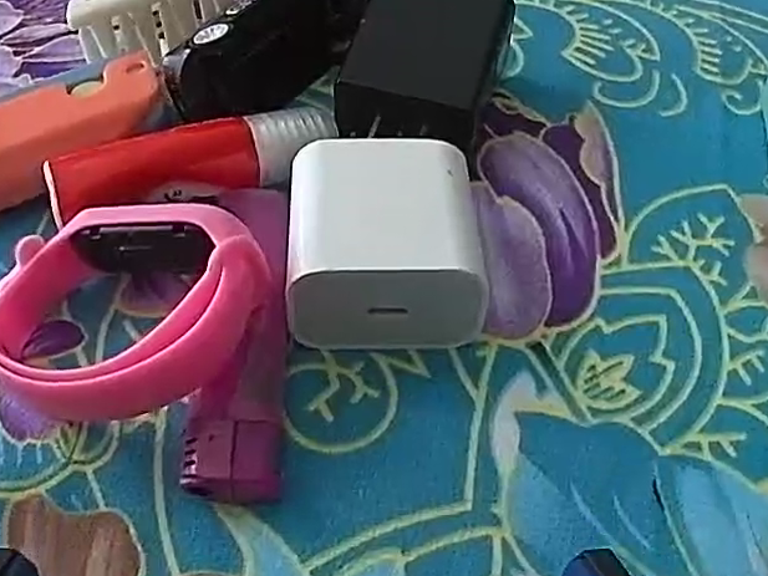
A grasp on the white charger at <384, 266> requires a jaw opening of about 0.040 m.
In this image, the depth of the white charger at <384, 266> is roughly 0.149 m.
